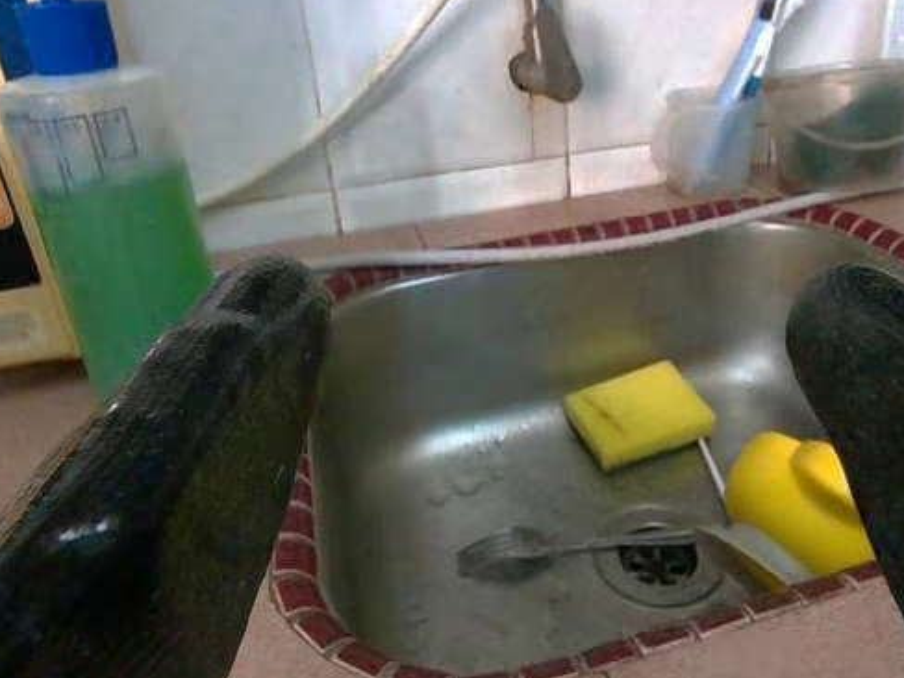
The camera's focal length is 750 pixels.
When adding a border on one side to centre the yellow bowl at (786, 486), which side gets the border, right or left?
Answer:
right
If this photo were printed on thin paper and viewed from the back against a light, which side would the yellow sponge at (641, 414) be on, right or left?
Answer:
left
